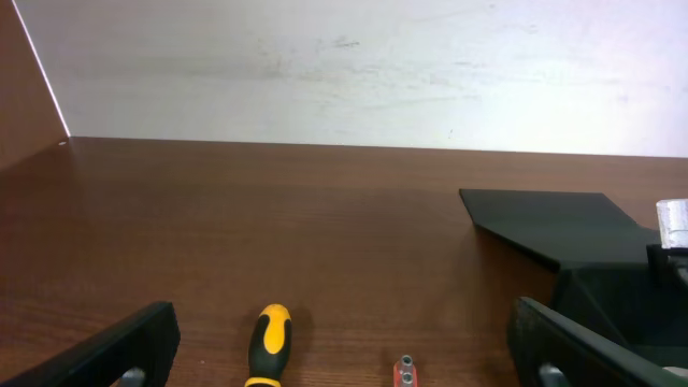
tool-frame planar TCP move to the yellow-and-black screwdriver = 5.2 cm left / 13.0 cm down
